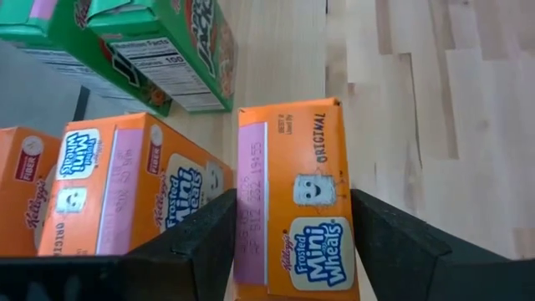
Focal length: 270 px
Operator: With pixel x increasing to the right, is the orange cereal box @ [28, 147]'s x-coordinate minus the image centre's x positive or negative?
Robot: negative
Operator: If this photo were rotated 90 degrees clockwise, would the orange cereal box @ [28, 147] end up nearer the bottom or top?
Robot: top
